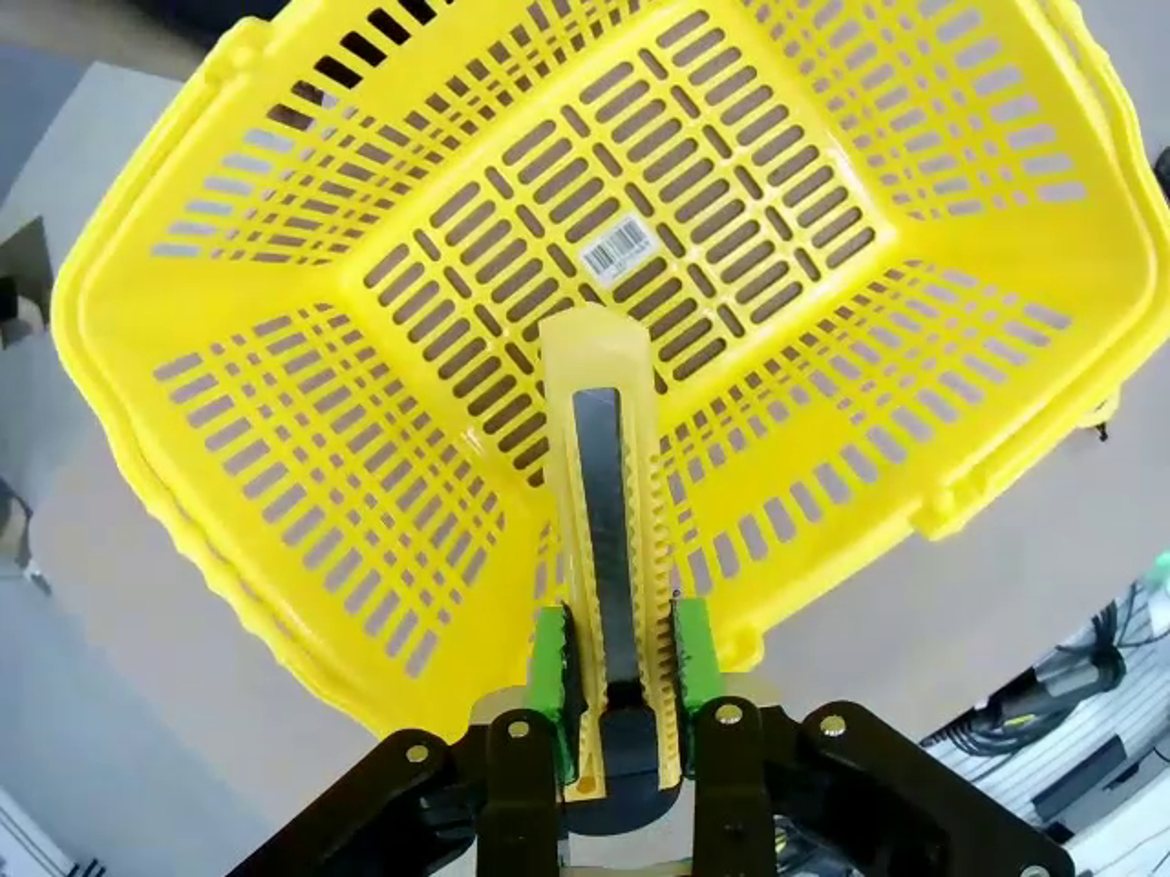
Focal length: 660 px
- Sanity check: how long is the barcode sticker seen at <626, 243> really? Measure in centimeters. Round it.
- 4cm
- Before I pick it up, is the barcode sticker seen at <626, 243> wider than 5.5cm?
- no
- the barcode sticker seen at <626, 243> or the yellow-and-black knife seen at <604, 475> nearer to camera
- the yellow-and-black knife
- what's the real distance the yellow-and-black knife seen at <604, 475> to the barcode sticker seen at <626, 243>
Measure in centimeters. Round it.
- 25cm
